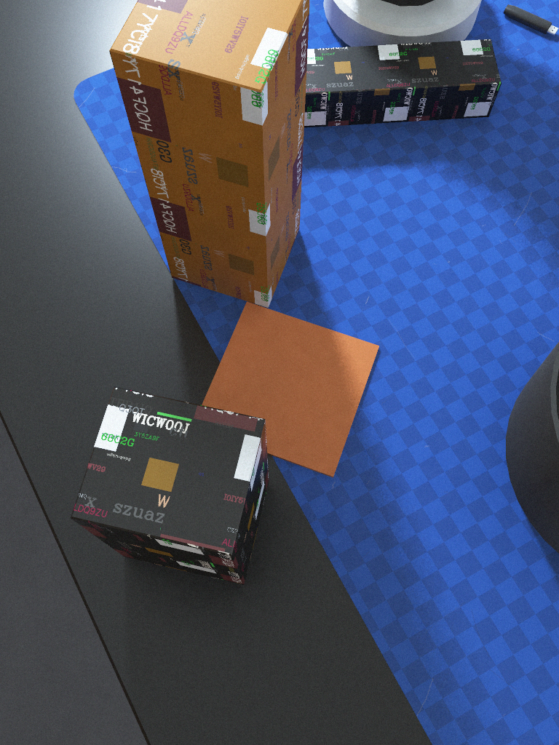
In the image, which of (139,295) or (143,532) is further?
(139,295)

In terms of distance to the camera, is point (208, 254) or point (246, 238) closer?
point (246, 238)

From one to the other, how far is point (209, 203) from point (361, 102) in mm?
202

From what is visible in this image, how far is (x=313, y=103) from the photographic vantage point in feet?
1.840

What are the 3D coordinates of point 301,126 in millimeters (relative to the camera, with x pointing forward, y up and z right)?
(440, 146, 13)

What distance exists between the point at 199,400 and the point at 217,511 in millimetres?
167

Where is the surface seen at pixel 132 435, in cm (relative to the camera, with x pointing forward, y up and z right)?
(35.7, -3.0, -7.1)

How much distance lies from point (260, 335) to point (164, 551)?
7.22 inches

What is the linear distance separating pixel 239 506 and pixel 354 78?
1.185ft

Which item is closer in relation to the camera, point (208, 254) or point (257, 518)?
point (257, 518)

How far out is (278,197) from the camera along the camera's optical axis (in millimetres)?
438

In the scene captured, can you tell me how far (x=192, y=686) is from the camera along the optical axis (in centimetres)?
43.5

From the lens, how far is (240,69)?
0.333 meters

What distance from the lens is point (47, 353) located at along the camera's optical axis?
51.5 cm

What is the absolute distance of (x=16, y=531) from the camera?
43.45 inches

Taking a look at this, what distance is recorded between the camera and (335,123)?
0.583m

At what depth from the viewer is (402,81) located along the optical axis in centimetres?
55.5
